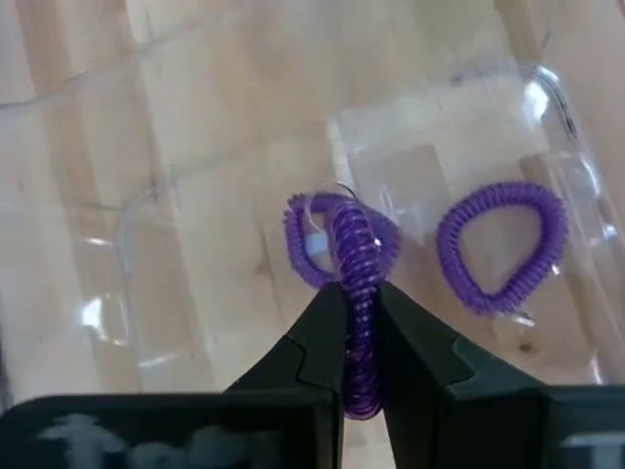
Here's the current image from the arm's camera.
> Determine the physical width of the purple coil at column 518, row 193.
I'd say 5.6 cm.
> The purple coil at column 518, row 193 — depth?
I'd say 17.5 cm.
